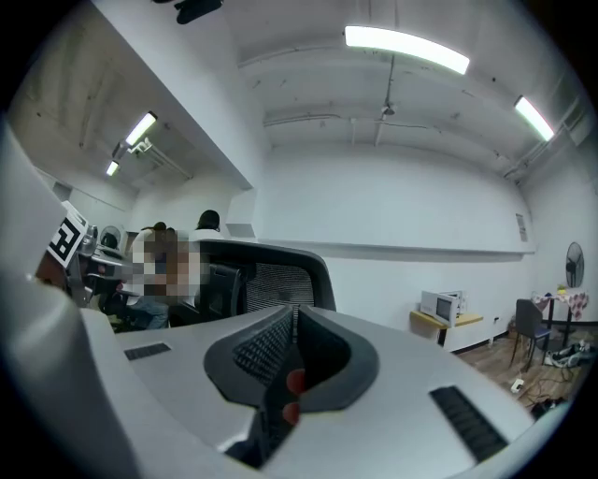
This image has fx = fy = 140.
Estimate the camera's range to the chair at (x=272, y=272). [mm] About 234 mm
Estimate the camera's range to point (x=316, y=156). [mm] About 2014 mm
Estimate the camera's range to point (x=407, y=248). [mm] About 1465 mm
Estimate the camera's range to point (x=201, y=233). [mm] About 1186 mm
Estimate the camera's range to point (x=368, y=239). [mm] About 1553 mm
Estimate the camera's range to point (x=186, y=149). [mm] About 2273 mm
